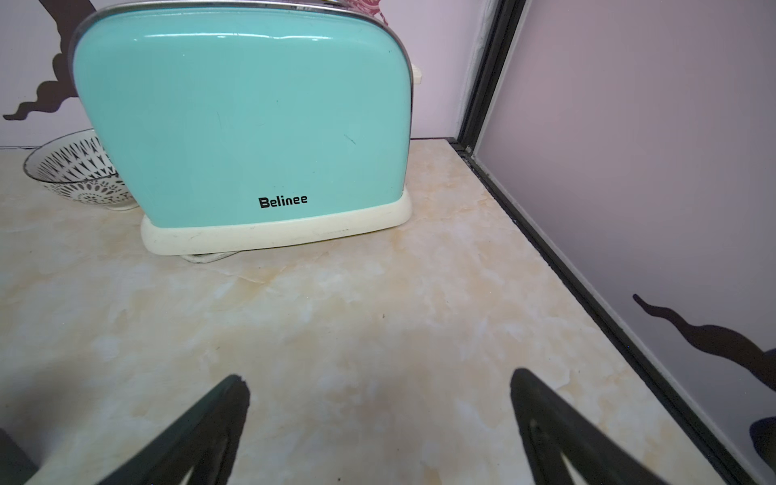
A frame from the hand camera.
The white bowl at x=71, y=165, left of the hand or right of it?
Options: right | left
left
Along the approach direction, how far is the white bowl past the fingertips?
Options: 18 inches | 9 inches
9 inches
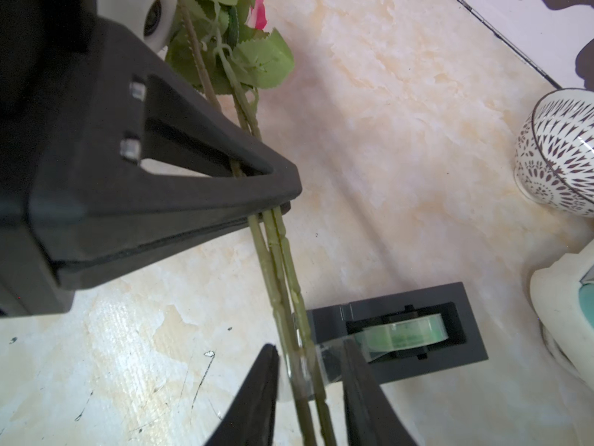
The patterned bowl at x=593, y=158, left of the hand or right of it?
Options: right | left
right
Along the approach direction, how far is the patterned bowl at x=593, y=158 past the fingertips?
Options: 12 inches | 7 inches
7 inches
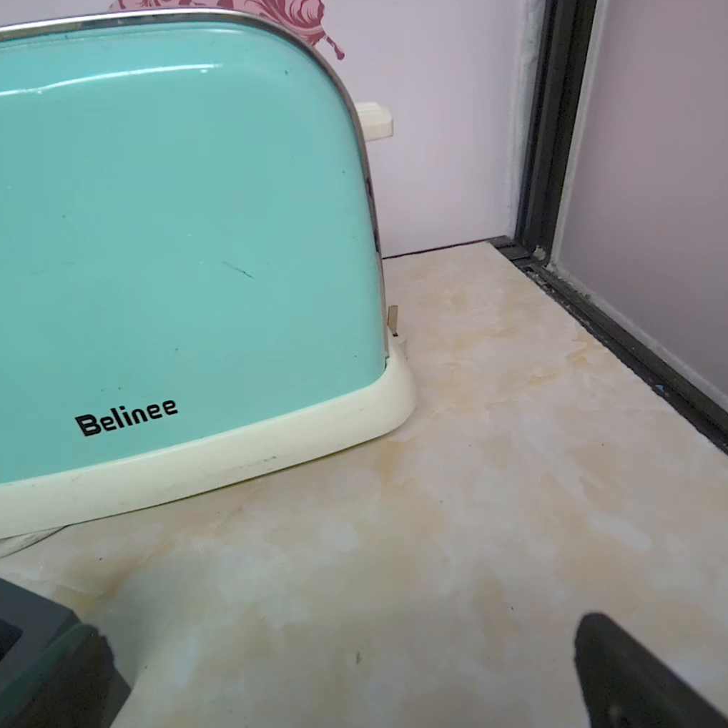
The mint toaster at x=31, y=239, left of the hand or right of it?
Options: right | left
left
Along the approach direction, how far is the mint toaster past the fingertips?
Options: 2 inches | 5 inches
5 inches
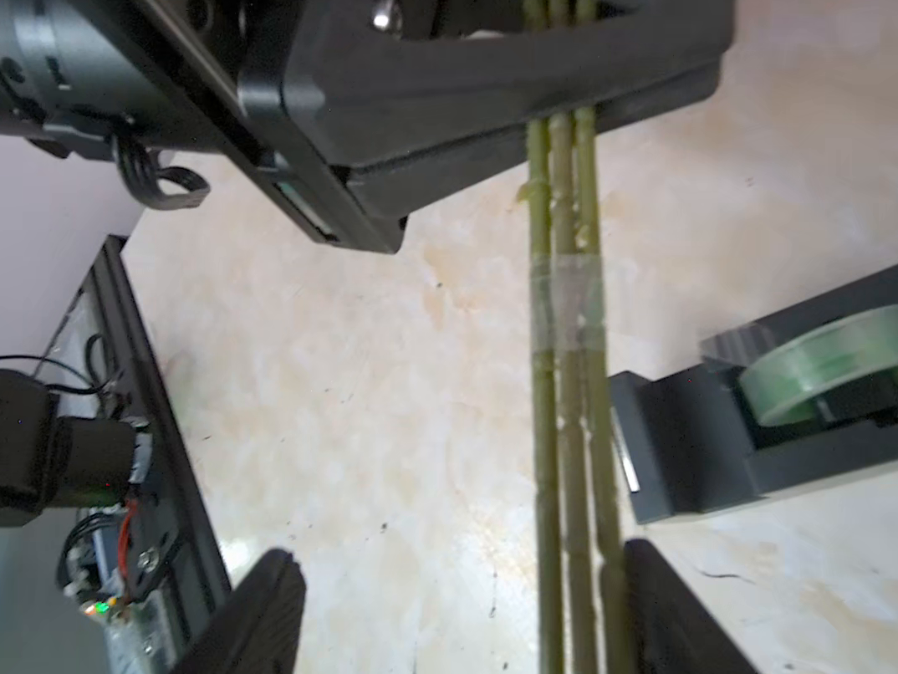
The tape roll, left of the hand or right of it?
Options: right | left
right
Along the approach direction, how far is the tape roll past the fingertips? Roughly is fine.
2 inches.
